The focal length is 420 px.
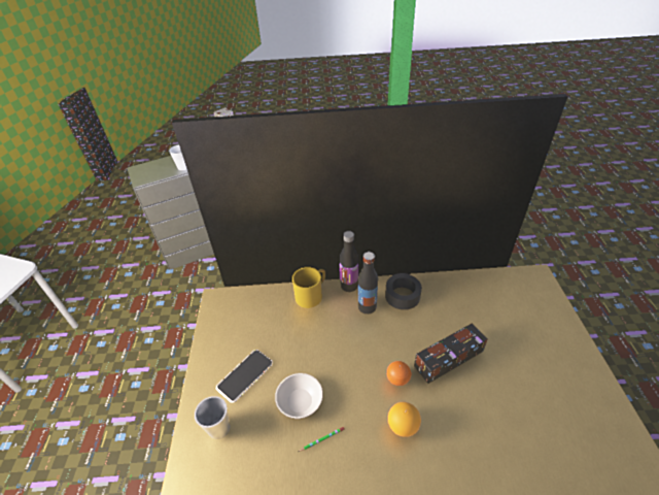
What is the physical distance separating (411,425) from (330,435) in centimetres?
20.6

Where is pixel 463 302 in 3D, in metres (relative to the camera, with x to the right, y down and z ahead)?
(0.433, 0.178, 1.361)

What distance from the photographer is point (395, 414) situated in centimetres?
103.5

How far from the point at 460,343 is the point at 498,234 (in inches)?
26.50

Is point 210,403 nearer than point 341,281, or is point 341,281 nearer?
point 210,403

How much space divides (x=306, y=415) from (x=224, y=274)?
0.821 metres

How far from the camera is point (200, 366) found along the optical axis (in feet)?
4.039

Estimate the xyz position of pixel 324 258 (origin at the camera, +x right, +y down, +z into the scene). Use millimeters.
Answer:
(-19, 44, 1714)

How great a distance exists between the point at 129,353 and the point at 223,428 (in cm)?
131.5

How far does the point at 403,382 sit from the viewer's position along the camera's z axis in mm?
1128

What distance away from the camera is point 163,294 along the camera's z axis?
2.402 metres

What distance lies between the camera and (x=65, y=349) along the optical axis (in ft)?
7.088

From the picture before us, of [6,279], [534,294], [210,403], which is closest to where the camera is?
[210,403]

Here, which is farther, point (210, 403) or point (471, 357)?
point (471, 357)

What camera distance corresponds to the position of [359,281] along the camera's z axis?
125.9cm

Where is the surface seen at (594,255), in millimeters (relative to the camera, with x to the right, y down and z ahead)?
(1560, 45, 2485)

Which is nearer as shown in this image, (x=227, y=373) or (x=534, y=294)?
(x=227, y=373)

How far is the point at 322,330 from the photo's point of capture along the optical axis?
1305mm

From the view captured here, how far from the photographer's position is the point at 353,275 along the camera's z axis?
4.469 feet

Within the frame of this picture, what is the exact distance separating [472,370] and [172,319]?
5.421 ft

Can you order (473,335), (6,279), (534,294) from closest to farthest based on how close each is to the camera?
(473,335), (534,294), (6,279)

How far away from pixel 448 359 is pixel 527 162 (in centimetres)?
76.2

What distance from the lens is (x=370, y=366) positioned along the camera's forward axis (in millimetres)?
1208
